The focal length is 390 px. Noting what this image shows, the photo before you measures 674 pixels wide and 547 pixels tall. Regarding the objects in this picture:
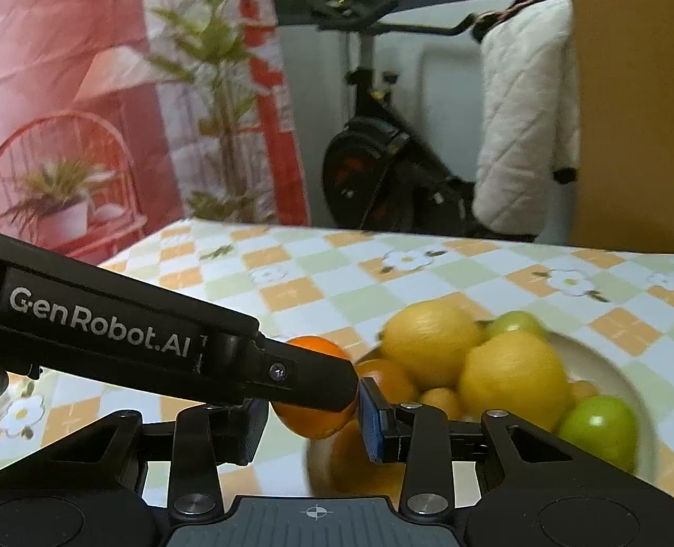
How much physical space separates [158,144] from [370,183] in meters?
0.70

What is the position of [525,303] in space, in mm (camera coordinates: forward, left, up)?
(328, -170, -25)

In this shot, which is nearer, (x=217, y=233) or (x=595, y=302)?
(x=595, y=302)

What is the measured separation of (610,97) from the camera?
0.42m

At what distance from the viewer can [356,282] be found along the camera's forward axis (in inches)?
15.85

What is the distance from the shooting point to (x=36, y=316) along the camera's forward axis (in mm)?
50

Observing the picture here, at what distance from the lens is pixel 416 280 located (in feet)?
1.29

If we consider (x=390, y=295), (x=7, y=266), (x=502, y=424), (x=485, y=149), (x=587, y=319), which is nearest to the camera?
(x=7, y=266)

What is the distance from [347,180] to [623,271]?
1.16m

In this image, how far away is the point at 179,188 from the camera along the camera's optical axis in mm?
1018

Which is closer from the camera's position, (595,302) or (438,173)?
(595,302)

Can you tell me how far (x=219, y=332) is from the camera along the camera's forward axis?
7.8cm

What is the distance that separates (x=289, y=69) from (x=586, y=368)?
1.55m

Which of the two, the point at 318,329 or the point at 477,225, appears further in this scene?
the point at 477,225

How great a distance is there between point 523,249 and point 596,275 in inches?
3.88

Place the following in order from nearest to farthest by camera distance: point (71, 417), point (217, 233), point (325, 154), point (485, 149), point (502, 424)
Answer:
point (502, 424) → point (71, 417) → point (217, 233) → point (485, 149) → point (325, 154)

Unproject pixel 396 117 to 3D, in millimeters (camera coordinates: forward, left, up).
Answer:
(1175, -189, 492)

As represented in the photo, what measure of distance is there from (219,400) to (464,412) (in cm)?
16.3

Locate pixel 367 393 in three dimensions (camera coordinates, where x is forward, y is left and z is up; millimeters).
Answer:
(122, -10, -38)

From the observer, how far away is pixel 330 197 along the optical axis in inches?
61.09

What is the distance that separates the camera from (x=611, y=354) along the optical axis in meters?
0.25

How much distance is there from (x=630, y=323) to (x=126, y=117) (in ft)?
3.56

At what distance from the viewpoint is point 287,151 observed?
1170 mm
